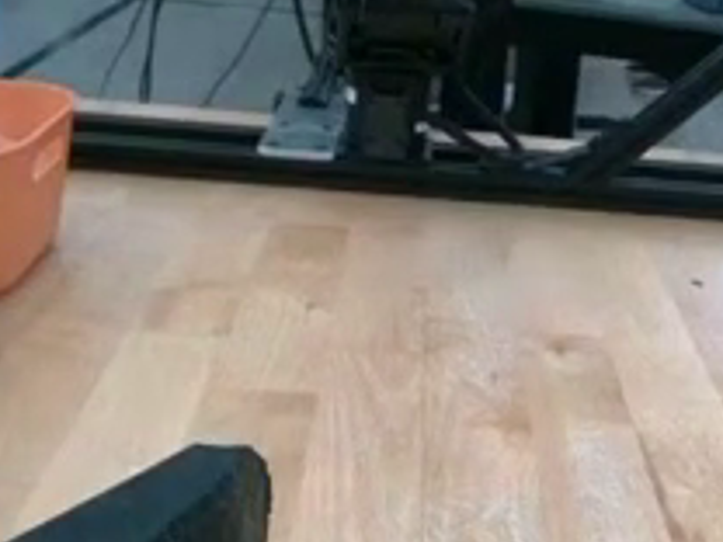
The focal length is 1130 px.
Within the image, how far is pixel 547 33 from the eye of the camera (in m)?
1.198

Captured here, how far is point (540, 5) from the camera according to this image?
1194 millimetres

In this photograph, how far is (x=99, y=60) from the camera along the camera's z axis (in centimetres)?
398.9

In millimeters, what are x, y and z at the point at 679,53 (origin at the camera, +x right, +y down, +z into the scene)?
(341, -232, 1168)

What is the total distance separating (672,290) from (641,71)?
66.7cm

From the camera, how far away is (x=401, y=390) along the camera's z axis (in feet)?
1.648

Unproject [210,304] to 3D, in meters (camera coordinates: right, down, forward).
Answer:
(-0.073, 0.016, 0.581)

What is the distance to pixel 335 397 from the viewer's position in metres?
0.497

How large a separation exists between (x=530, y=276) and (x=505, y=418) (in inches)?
6.40

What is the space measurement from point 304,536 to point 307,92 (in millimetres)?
526

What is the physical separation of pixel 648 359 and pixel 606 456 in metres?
0.097

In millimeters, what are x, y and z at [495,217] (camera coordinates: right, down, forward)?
(87, -34, 716)

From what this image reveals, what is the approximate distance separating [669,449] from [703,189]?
13.09 inches

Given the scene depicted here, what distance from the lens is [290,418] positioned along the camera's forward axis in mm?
477

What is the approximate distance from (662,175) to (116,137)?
37.5 centimetres

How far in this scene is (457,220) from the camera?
0.705 metres

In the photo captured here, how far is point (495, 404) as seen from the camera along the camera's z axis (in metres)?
0.495

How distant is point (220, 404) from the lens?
488 mm
